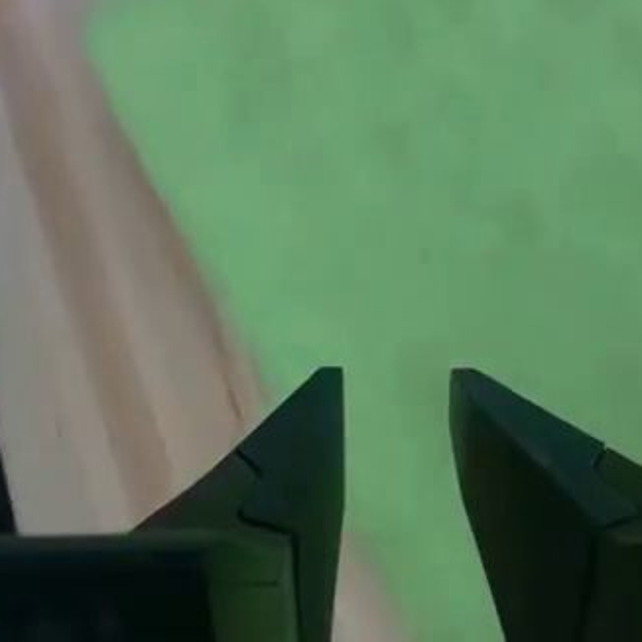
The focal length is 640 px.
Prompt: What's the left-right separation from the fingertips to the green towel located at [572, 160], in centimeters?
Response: 4.8cm right

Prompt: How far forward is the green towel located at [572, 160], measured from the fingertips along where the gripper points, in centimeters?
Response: 7.5cm

